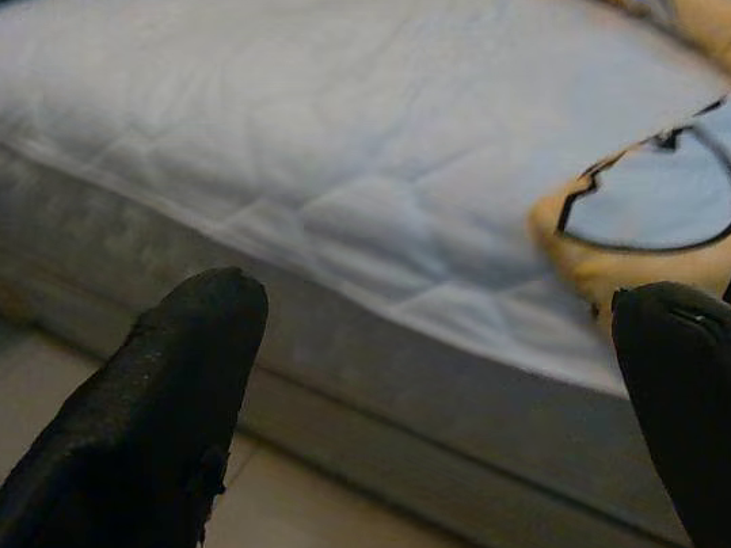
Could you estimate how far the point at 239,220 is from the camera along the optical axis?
20.16 inches

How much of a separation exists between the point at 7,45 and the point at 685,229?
798 millimetres

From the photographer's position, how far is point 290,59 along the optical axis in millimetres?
573

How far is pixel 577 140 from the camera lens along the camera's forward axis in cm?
41.5

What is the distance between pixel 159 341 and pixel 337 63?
0.528m

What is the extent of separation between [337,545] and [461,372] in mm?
472

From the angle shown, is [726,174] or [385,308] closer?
[726,174]

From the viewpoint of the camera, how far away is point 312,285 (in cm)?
50.3

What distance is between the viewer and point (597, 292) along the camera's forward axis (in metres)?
0.352

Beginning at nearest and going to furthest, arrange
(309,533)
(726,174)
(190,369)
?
(190,369)
(726,174)
(309,533)

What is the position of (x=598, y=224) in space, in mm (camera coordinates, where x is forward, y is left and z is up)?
(347, -150, 32)

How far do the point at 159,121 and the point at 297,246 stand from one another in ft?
0.665

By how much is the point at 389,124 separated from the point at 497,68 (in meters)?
0.120

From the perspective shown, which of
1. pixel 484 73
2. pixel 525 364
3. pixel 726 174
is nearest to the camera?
pixel 726 174

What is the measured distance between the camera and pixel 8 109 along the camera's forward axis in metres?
0.652

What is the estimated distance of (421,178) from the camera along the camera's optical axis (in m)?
0.440

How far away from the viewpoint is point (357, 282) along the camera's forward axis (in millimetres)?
471

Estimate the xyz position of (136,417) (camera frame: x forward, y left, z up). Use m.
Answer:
(0.063, 0.025, -0.016)

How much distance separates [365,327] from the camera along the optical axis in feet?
1.649

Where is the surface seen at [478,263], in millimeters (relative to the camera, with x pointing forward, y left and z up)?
(411, -84, 8)

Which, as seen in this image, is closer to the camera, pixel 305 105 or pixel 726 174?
pixel 726 174

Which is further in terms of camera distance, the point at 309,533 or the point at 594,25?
the point at 309,533

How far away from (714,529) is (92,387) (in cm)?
8.0
